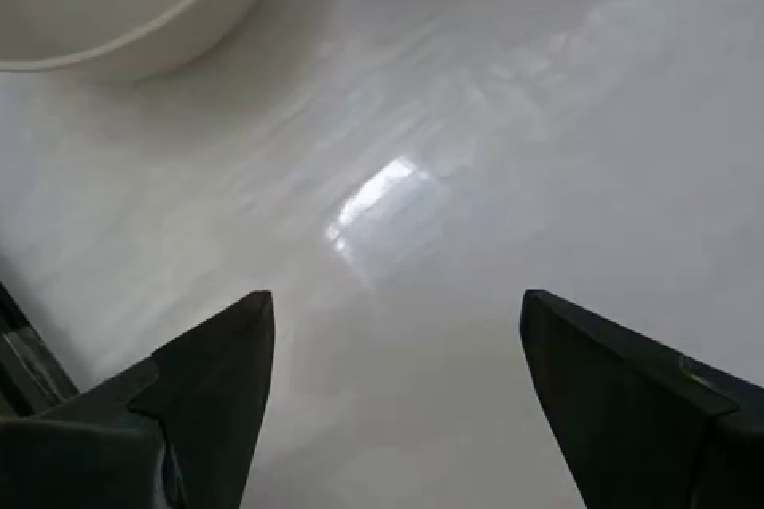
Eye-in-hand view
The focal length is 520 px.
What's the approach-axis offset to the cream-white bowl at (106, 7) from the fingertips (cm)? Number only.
16.6
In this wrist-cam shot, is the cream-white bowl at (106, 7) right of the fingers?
no
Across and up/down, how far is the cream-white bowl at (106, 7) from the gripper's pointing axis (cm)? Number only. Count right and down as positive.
(-12.5, -7.0)
